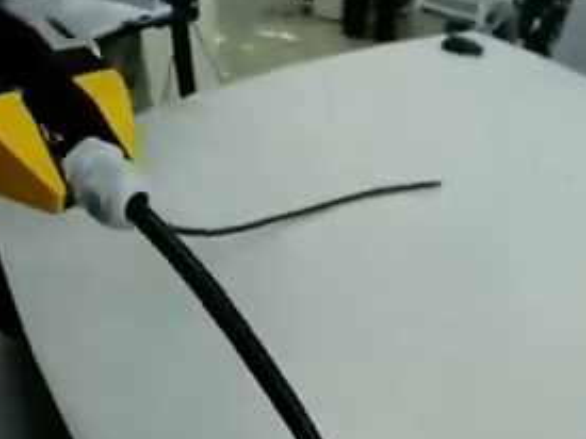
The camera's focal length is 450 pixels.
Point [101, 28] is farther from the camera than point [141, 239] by 14.0 centimetres.
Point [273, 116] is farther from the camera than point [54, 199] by 49.3 centimetres.
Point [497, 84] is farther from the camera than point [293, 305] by 42.9 centimetres.
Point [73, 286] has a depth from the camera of 36.1 centimetres.
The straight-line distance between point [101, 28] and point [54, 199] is 54.0 centimetres.
